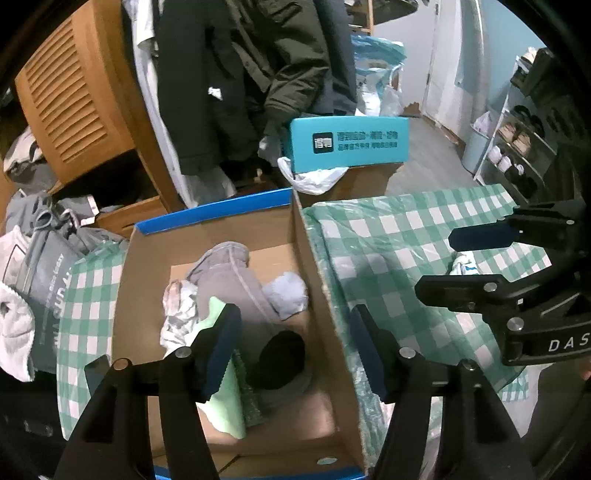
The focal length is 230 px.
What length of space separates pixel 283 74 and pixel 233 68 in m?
0.12

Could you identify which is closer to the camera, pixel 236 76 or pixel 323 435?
pixel 323 435

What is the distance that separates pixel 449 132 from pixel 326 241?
1805mm

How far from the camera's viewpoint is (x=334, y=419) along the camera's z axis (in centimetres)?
21.1

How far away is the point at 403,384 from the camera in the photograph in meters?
0.06

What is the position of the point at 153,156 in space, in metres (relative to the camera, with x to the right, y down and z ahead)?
(-0.461, -0.303, 0.590)

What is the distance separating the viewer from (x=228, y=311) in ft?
0.35

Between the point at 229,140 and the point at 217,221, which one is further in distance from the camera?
the point at 229,140

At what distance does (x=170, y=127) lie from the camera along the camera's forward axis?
16.99 inches

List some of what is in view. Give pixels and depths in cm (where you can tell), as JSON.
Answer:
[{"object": "patterned cloth", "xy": [181, 310], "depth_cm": 26.2}, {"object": "grey bag", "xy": [48, 273]}, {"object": "teal box", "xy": [349, 142], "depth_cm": 50.8}, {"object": "wooden louvred cabinet", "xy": [74, 96]}, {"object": "white plastic bag", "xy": [314, 179], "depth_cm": 53.3}, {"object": "small white sock", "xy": [464, 264], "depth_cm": 28.9}]

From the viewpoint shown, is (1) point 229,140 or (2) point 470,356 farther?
(1) point 229,140

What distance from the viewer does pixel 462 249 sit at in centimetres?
13.9

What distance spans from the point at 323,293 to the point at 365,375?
13.4 cm

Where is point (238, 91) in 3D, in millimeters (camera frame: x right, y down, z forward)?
(-132, -367, 425)

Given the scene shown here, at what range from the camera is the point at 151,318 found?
0.25 m

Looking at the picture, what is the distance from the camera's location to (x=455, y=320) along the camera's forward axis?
0.902 ft

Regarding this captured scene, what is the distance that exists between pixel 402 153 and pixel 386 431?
646mm

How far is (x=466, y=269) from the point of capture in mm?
279
